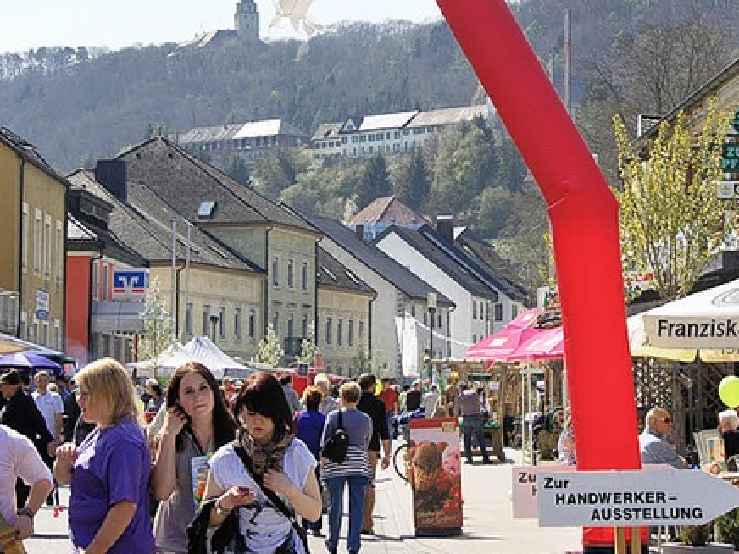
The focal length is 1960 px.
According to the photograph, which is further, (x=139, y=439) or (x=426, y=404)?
(x=426, y=404)

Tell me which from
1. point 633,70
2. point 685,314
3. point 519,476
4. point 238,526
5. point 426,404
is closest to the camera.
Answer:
point 238,526

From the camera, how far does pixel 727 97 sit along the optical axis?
33.2 metres

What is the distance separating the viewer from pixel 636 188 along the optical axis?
99.7ft

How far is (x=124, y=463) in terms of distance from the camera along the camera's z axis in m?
8.10

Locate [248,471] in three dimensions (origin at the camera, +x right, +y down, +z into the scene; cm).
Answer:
(-50, 80, 801)

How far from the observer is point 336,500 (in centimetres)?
1976

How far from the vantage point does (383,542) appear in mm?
20842

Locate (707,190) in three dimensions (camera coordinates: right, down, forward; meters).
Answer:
(5.10, -1.30, 29.59)

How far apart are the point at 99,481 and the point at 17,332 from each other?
153 feet

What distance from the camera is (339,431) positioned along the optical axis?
1944 cm

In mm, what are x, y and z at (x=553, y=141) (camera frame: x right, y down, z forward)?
(900, -663, 9585)

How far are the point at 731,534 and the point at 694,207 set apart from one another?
16691 millimetres

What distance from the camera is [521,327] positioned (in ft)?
129

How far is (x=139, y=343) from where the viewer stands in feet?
231

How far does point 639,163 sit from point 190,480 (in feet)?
73.1

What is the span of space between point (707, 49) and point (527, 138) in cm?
5190

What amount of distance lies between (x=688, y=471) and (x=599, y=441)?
1.12 metres

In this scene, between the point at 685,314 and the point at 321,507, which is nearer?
the point at 321,507

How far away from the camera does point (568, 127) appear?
959 centimetres

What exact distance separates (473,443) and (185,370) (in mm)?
37300

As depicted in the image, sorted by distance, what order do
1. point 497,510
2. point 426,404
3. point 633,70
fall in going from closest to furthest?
1. point 497,510
2. point 426,404
3. point 633,70

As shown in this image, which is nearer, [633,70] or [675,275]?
[675,275]
